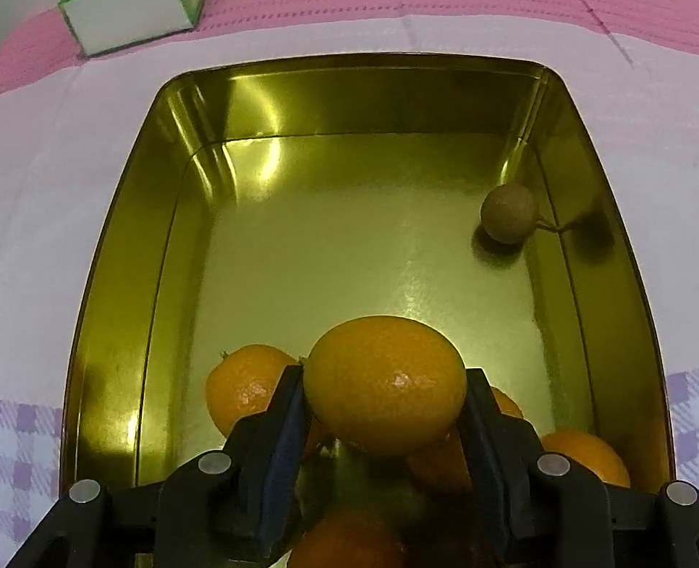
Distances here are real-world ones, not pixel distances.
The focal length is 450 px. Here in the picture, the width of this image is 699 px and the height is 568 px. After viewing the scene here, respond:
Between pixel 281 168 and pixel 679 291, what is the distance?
19.6cm

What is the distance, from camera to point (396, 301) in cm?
17.1

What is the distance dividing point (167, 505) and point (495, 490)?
0.194 feet

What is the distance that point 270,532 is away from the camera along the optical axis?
71 mm

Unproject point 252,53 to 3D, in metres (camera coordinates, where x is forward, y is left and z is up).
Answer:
(0.249, 0.064, 0.144)

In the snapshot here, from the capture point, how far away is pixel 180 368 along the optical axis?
0.16 metres

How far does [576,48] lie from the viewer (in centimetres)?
24.0

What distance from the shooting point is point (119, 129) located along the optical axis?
227 mm

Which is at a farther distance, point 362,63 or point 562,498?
point 362,63

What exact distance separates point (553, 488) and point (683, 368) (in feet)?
0.44

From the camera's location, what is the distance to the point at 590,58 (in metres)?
0.23

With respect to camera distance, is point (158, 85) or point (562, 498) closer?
point (562, 498)

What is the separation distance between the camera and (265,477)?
0.251 ft

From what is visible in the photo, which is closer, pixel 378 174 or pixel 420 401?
pixel 420 401

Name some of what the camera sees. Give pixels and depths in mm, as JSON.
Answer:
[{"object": "small brown round fruit", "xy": [509, 213], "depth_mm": 164}, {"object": "gold metal tin", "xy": [124, 237], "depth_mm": 147}]

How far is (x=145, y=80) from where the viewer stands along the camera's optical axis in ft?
0.81

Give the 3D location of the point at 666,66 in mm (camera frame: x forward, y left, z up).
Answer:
(235, -230, 157)

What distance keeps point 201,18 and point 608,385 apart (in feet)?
1.12
